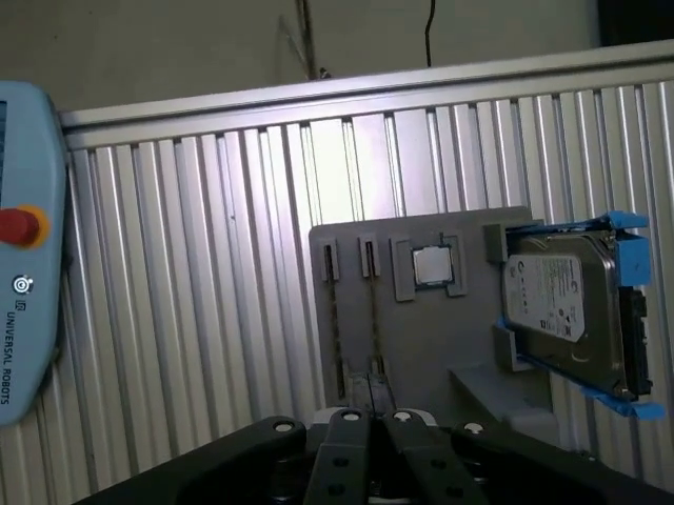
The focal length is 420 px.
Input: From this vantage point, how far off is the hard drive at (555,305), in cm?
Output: Approximately 29.4 centimeters.
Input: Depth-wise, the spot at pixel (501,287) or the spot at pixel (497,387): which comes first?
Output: The spot at pixel (497,387).
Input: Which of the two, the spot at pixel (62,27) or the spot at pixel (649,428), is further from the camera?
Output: The spot at pixel (62,27).
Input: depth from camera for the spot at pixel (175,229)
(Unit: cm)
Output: Approximately 38.5 centimeters.
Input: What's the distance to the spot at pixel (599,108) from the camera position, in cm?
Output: Approximately 39.2 centimeters.
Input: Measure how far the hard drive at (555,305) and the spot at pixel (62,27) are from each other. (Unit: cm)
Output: Approximately 142.4 centimeters.
